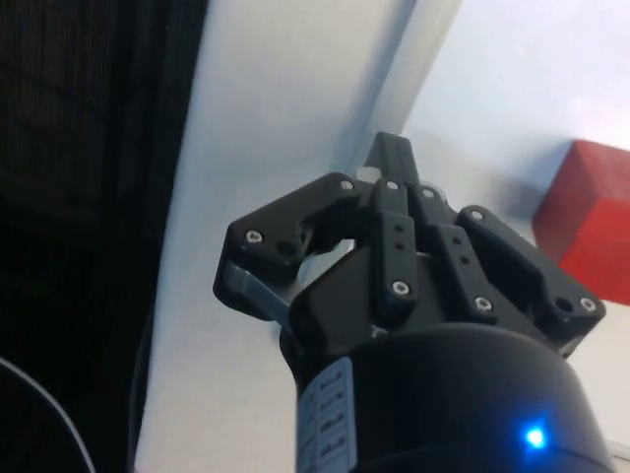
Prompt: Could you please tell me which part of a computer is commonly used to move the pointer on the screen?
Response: The mouse or touchpad.

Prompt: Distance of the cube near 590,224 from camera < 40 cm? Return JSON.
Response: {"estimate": true}

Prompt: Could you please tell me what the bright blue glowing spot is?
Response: It is a small light on the body of the black gripper.

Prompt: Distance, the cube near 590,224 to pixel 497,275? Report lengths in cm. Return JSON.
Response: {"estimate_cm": 8.5}

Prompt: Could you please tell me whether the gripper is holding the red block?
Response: No, it isn't holding it.

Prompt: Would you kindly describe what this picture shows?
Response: A black robotic gripper with a glowing blue light is seen over a white surface, with a red block to the right and a dark area to the left.

